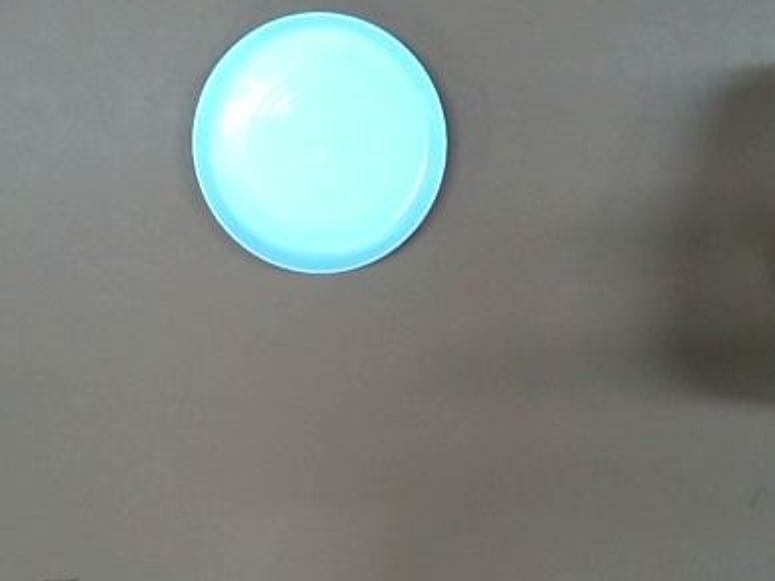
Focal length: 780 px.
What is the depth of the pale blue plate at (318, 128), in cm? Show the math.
True size: about 18.5 cm
Edge pixels: (319, 12), (319, 272)
Size in pixels = 272 - 12 = 260 px
Distance from the camera = focal length * true size / size in pixels = 780 * 18.5 / 260 = 55.5 cm
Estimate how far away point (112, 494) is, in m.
0.652
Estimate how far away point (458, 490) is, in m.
0.642
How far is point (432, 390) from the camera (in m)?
0.622
